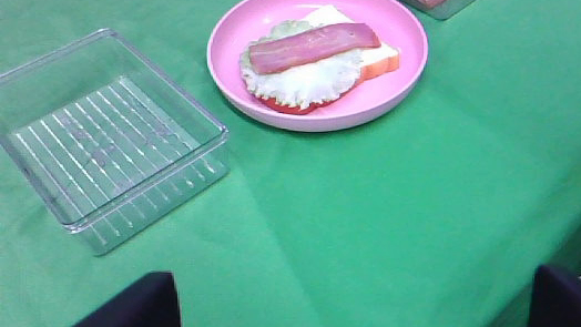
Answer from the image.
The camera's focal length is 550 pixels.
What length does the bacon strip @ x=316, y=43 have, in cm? 12 cm.
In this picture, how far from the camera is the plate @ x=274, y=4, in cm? 58 cm.
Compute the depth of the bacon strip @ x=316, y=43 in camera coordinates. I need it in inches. 20 in.
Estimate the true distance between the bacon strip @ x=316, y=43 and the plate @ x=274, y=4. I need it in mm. 96 mm.
